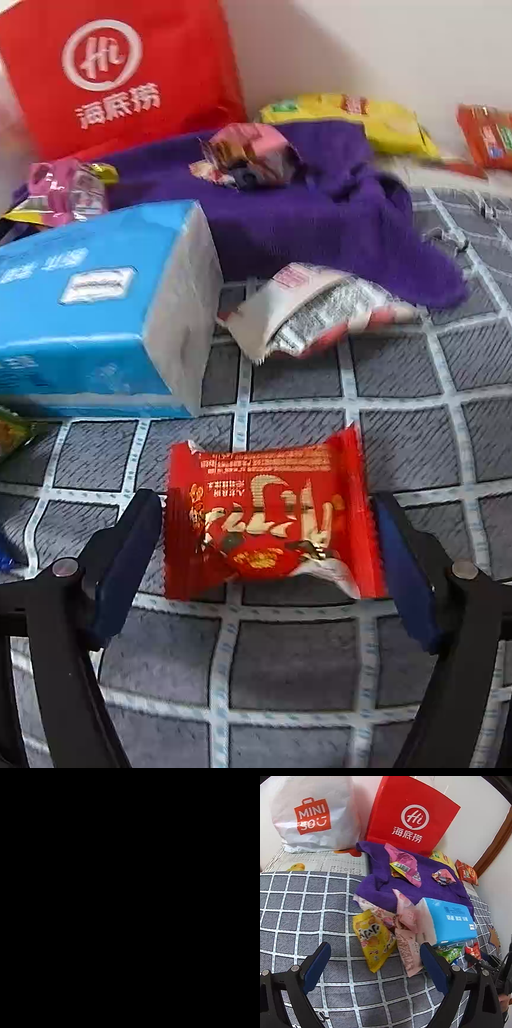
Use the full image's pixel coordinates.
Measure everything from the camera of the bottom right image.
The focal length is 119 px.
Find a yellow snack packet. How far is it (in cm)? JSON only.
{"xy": [373, 939], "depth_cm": 15.2}
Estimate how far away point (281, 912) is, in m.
0.164
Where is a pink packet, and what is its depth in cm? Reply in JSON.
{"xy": [406, 950], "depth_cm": 16.8}
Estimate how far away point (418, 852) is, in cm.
34.9
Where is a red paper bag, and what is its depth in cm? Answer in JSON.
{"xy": [412, 815], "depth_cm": 23.8}
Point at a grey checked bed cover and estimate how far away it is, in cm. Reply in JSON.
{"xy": [286, 911], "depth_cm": 16.7}
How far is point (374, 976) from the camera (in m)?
0.159
